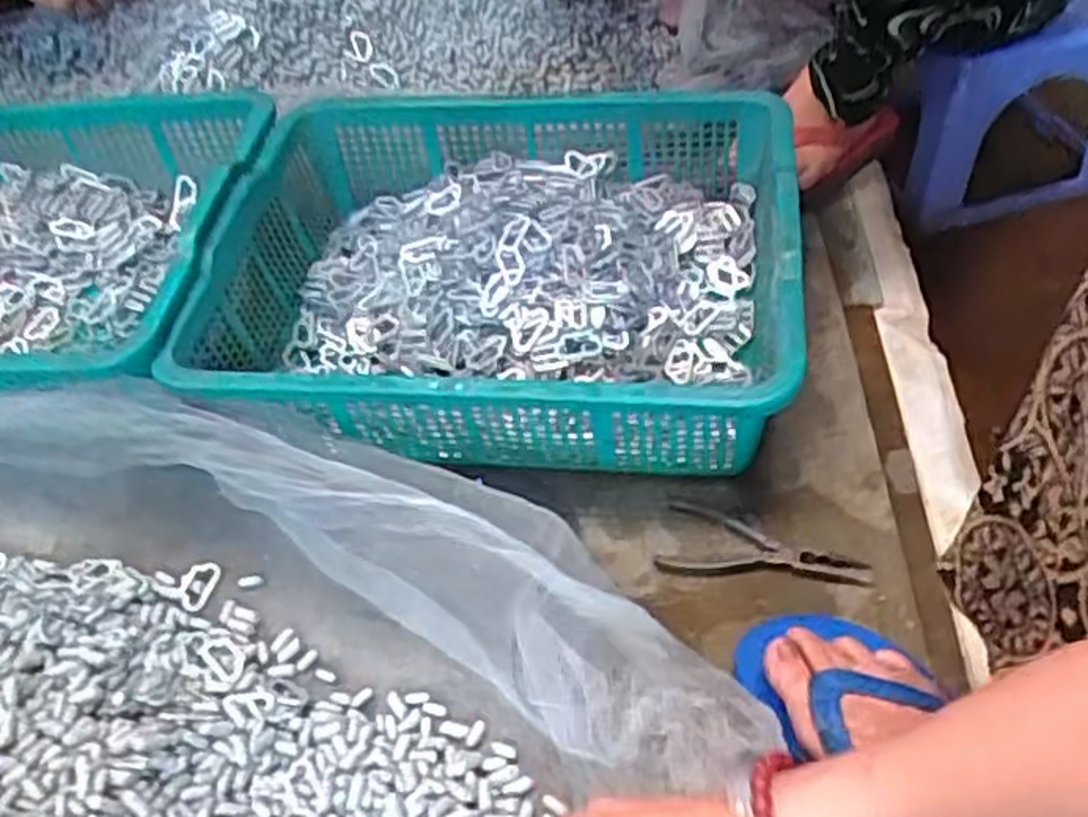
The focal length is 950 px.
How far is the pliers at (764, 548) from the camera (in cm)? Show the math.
Edges: (654, 559), (871, 582)
Physical size across the line of sight ≈ 15.7 cm
Size in pixels = √((871 − 654)² + (582 − 559)²) = 218 px
Depth = focal length × physical size ÷ size in pixels = 950 × 15.7 ÷ 218 = 68.4 cm
